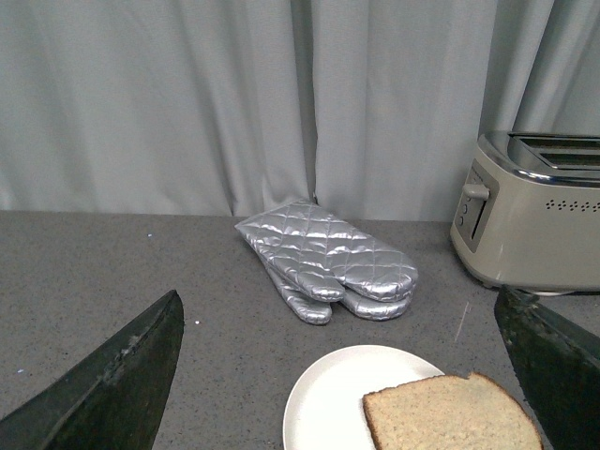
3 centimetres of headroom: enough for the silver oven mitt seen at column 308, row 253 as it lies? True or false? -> False
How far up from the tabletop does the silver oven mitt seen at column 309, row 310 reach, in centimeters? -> 2.0 centimetres
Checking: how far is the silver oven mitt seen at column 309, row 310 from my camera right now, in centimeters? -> 46.6 centimetres
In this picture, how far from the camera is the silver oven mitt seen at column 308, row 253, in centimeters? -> 54.3 centimetres
